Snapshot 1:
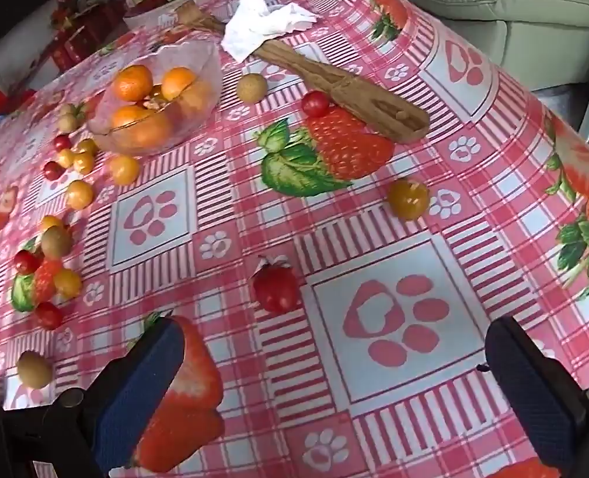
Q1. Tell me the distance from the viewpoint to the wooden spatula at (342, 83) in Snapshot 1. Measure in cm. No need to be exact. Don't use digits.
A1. Twenty-four centimetres

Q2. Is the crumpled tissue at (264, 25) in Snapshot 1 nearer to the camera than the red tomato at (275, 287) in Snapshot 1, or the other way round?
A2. The red tomato

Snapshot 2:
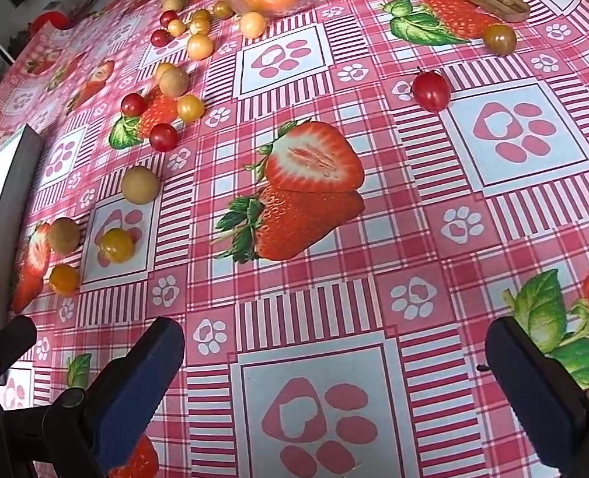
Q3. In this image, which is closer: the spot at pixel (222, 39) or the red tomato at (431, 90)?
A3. The red tomato at (431, 90)

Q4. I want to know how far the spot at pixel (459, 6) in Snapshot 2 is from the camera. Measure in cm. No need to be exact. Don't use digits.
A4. Twenty-two centimetres

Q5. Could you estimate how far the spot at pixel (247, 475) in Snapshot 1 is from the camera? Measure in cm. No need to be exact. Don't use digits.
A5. Thirteen centimetres

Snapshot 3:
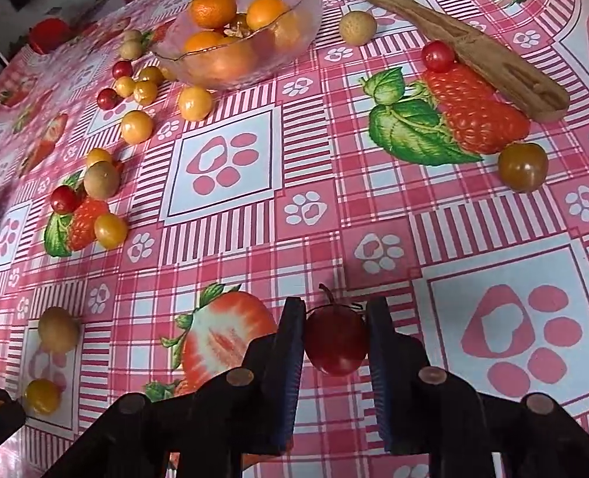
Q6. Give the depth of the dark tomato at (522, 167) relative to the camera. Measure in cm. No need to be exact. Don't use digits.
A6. Twelve centimetres

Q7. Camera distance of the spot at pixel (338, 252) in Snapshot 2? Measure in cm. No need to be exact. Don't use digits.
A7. Seventeen centimetres

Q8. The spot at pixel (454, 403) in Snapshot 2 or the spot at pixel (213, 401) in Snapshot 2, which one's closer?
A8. The spot at pixel (454, 403) in Snapshot 2

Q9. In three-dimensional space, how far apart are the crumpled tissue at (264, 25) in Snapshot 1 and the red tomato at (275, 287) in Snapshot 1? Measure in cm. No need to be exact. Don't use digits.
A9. Twenty-seven centimetres

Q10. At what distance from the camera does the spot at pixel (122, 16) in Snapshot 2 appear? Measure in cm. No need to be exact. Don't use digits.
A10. Forty-eight centimetres

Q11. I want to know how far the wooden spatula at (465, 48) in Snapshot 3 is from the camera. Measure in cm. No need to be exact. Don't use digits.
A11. Seventeen centimetres

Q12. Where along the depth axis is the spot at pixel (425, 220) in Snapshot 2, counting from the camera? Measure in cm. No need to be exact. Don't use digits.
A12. Sixteen centimetres

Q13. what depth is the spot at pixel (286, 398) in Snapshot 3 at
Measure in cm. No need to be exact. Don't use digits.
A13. Seven centimetres

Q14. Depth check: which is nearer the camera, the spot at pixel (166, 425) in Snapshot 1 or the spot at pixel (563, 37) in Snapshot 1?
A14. The spot at pixel (166, 425) in Snapshot 1

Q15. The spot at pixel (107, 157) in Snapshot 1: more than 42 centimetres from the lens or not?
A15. No

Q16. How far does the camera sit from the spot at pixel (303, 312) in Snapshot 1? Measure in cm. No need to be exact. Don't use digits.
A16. Seventeen centimetres

